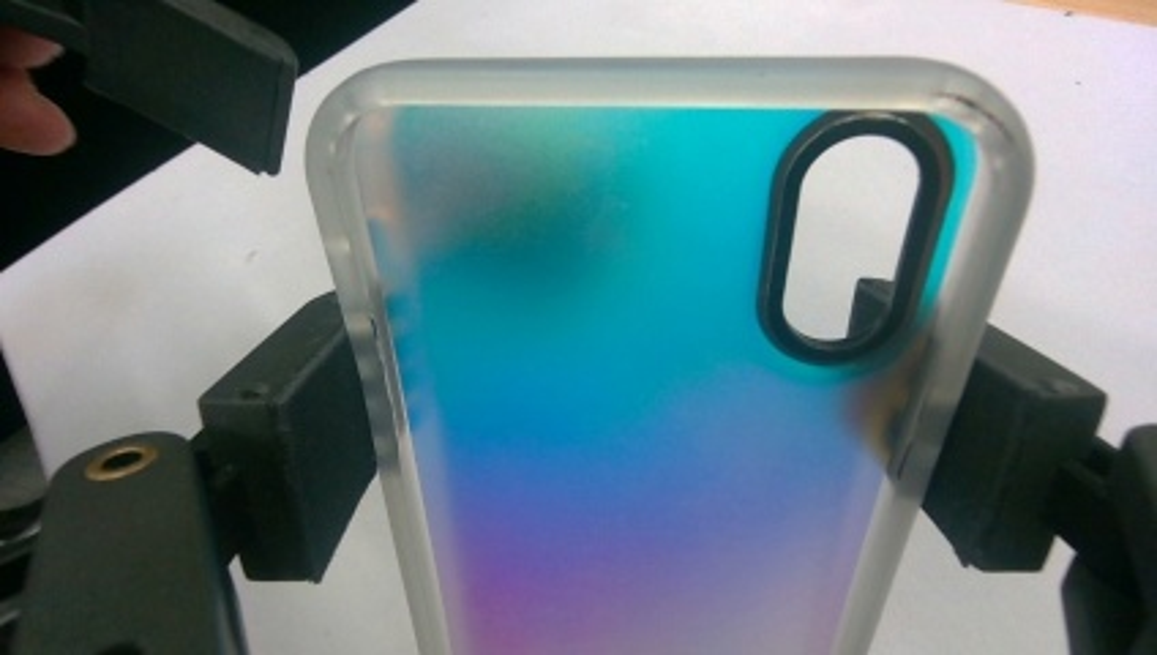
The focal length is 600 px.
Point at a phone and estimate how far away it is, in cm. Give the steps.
Pixel: (620, 328)
Edge pixels: (358, 357), (972, 357)
Size in the image = 972 - 358 = 614 px
Real size ~ 7.8 cm
Distance = focal length * real size / size in the image = 600 * 7.8 / 614 = 7.6 cm
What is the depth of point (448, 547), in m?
0.09
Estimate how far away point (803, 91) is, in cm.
6.3
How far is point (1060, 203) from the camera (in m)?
0.23
